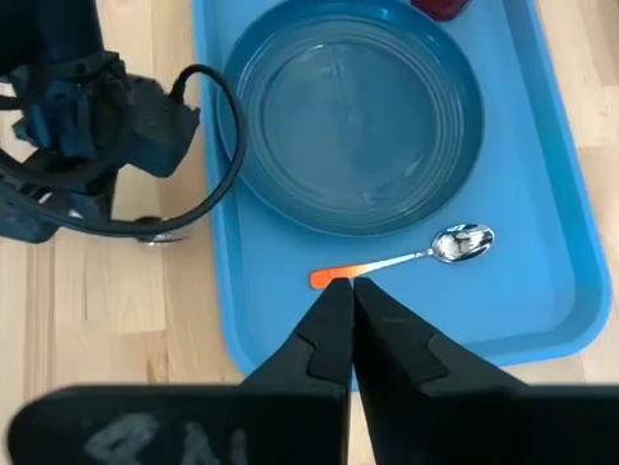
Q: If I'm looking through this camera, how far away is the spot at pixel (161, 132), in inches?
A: 10.2 in.
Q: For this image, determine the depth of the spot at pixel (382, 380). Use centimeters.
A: 7.2 cm.
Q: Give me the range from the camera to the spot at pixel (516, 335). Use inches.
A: 15.3 in.
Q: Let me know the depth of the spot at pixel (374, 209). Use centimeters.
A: 39.0 cm.
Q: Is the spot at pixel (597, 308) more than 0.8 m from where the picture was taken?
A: No.
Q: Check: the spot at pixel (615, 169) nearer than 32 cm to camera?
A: No.
